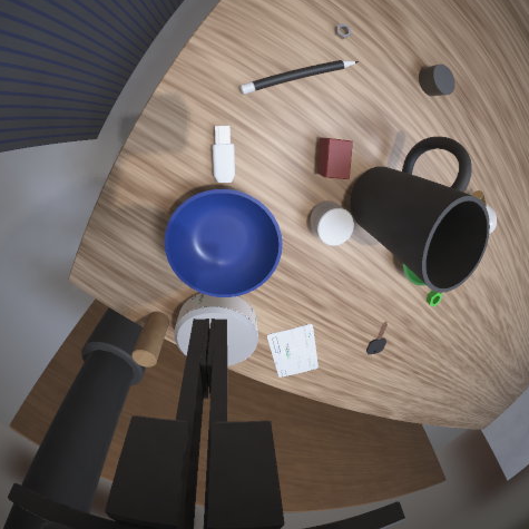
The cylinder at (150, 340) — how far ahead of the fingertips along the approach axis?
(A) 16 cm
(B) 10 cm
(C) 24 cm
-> (B) 10 cm
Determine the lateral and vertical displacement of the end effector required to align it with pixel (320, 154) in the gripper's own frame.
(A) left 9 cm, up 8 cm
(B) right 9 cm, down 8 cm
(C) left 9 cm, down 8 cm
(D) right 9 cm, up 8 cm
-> (D) right 9 cm, up 8 cm
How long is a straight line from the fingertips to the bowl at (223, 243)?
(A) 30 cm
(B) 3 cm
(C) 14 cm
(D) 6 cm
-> (C) 14 cm
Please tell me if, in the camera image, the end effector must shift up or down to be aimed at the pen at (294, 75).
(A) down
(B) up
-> (B) up
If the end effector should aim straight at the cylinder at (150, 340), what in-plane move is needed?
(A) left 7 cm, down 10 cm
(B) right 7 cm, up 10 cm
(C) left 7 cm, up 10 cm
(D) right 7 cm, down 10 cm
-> (A) left 7 cm, down 10 cm
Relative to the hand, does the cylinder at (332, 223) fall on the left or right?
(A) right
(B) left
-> (A) right
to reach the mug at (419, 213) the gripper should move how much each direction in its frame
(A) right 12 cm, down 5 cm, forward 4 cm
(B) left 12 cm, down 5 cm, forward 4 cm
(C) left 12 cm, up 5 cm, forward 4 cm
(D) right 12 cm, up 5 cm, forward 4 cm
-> (D) right 12 cm, up 5 cm, forward 4 cm
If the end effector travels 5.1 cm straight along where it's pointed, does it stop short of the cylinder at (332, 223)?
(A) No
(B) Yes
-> (B) Yes
